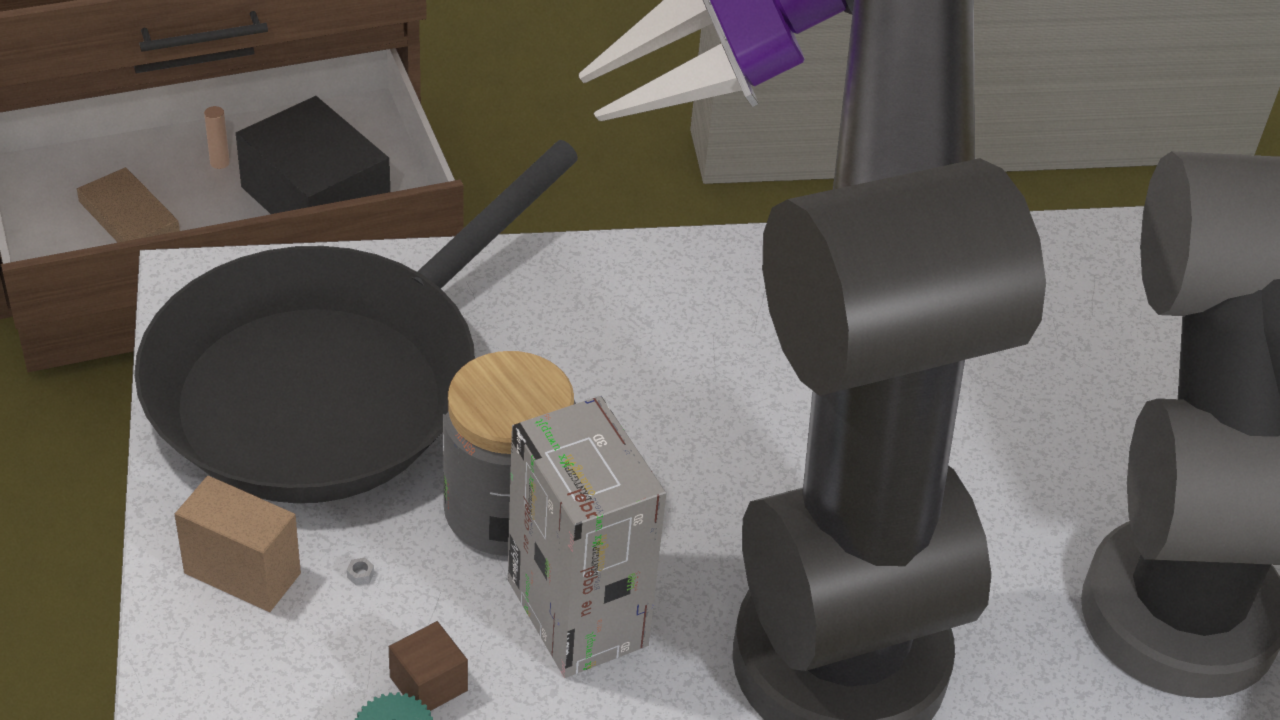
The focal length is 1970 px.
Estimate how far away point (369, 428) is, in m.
1.42
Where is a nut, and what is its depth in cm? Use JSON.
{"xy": [357, 566], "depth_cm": 133.1}
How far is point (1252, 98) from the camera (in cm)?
297.3
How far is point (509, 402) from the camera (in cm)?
128.7
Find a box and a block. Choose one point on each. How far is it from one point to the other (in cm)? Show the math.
Box: at (583, 534), depth ≈ 118.1 cm
Block: at (429, 666), depth ≈ 123.9 cm
Difference in the image plane ≈ 13.2 cm
Depth difference = 123.9 − 118.1 = 5.8 cm
Total distance = √(difference in the image plane² + depth difference²) = √(13.2² + 5.8²) = 14.4 cm
